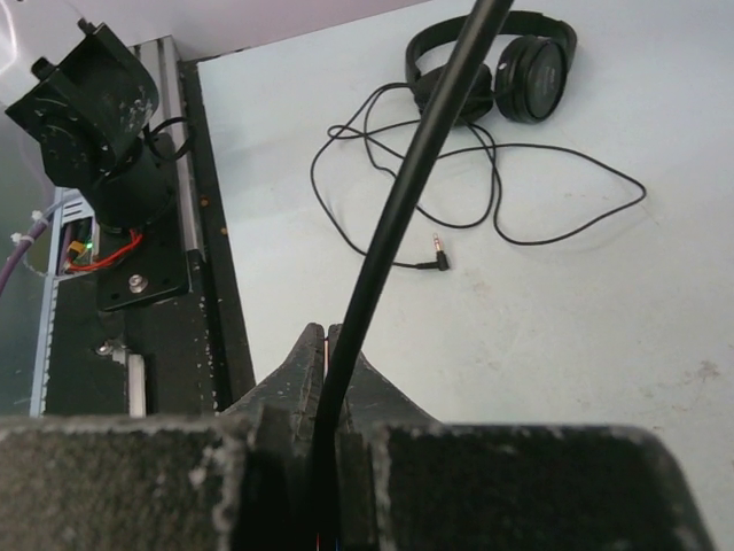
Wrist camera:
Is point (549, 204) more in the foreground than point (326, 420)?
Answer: no
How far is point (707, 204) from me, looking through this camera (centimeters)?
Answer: It's roughly 38.4 cm from the lens.
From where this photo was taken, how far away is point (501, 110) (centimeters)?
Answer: The depth is 44.1 cm.
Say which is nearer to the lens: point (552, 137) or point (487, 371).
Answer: Point (487, 371).
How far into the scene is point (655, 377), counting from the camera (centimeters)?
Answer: Estimated at 31.1 cm.
